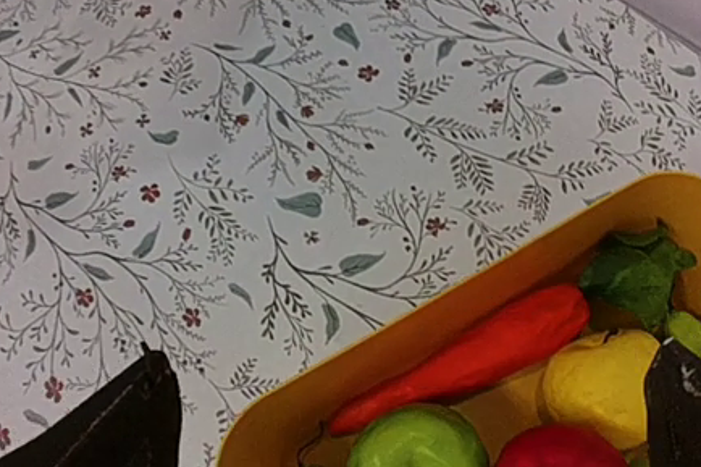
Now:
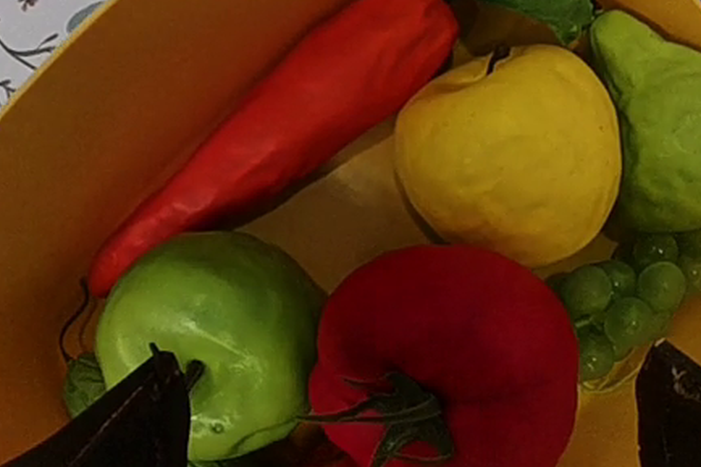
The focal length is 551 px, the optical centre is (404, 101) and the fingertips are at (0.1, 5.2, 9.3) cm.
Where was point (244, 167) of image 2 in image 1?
[457, 375]
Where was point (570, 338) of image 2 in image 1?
out of view
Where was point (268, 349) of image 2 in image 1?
out of view
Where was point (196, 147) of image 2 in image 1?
[422, 360]
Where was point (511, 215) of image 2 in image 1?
[608, 415]
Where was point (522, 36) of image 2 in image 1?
[625, 322]
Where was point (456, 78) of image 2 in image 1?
[586, 342]
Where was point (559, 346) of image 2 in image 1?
out of view
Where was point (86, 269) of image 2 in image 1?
[327, 416]
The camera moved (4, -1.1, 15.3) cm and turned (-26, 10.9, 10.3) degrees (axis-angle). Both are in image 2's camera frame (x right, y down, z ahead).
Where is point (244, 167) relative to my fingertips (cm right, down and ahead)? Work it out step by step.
Match in image 1: (457, 375)
Lens distortion: too large to triangulate
Estimated depth ≈ 17.9 cm
Right of the camera ≈ -5.4 cm
Down from the camera ≈ 2.2 cm
Offset = (right, down, depth) − fingertips = (-5.4, 2.2, 17.9) − (0.1, 5.2, 9.3) = (-5.5, -3.0, 8.6) cm
If I closed now, would that point be between the fingertips? no
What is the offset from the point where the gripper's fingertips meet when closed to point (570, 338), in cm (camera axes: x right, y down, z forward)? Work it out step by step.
Match in image 1: out of view, so can't triangulate
Estimated depth ≈ 13.0 cm
Right of the camera ≈ 4.3 cm
Down from the camera ≈ 6.2 cm
Offset = (right, down, depth) − fingertips = (4.3, 6.2, 13.0) − (0.1, 5.2, 9.3) = (4.2, 1.0, 3.7) cm
If I closed now, would that point be between the fingertips? no
